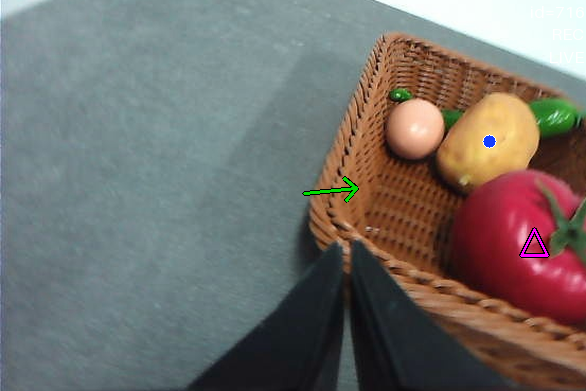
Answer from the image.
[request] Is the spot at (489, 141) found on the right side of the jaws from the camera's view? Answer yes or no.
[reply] Yes
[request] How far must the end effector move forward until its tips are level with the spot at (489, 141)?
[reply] 19.4 cm
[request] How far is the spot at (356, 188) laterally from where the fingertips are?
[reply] Right: 0.4 cm
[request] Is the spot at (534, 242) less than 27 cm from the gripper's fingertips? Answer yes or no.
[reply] Yes
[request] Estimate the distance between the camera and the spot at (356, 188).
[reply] 27.9 cm
